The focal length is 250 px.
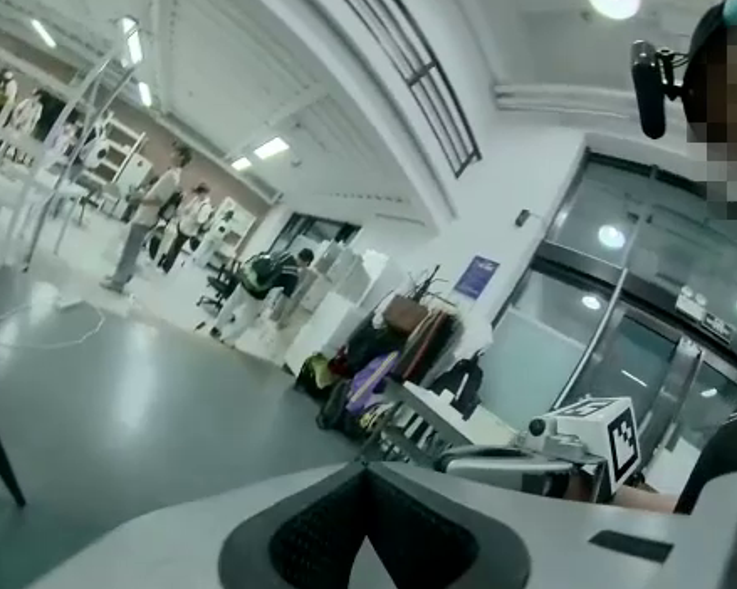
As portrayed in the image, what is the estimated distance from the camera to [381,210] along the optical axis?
378.1cm

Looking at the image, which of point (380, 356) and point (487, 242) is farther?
point (487, 242)

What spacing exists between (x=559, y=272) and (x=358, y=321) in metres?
2.181

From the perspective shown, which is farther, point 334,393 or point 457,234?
point 457,234

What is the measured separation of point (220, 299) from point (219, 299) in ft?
0.100

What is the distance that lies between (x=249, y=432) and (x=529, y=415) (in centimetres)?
223.8

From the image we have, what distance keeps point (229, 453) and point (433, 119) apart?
11.350ft

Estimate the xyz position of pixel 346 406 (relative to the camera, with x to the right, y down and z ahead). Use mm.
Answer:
(-177, 917, 1930)

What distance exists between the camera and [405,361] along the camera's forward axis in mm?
2031

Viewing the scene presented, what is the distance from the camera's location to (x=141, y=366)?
3.714 feet

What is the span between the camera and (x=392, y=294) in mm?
2355

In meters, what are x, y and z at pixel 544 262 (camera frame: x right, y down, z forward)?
(1.844, -0.388, 2.410)

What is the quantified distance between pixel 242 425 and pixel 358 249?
291.9 centimetres

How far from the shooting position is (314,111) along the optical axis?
268.3 cm

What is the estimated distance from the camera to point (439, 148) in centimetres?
242.1

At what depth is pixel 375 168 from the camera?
3206mm

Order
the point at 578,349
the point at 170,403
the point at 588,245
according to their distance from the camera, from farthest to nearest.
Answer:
the point at 588,245 > the point at 578,349 > the point at 170,403

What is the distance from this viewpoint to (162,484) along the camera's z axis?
619 millimetres

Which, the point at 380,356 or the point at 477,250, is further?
the point at 477,250

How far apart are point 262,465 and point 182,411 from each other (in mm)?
524

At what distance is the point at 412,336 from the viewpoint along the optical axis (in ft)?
6.790

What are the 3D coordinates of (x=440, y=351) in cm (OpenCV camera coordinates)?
(60.9, 46.8, 204.8)

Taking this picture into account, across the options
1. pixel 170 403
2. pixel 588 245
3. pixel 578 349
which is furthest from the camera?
pixel 588 245
